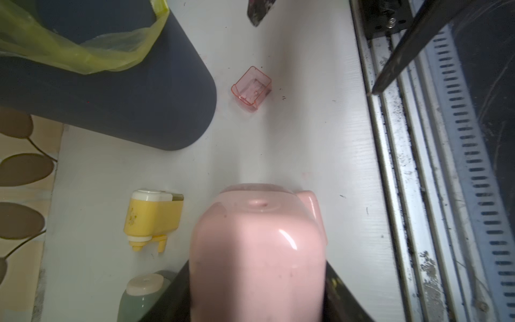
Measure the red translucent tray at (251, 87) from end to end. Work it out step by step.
Physical size ≈ 7.4 cm
Endpoints: (239, 104), (264, 73)
Size in the image = sqrt((264 - 239)^2 + (104 - 73)^2) = 40 px
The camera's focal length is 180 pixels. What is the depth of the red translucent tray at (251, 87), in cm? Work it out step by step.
Distance = focal length * physical size / size in the image = 180 * 7.4 / 40 = 33.3 cm
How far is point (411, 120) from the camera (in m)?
0.278
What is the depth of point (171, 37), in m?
0.217
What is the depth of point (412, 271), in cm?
24.7
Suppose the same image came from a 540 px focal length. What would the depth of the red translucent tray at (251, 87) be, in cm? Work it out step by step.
Distance = focal length * physical size / size in the image = 540 * 7.4 / 40 = 99.9 cm
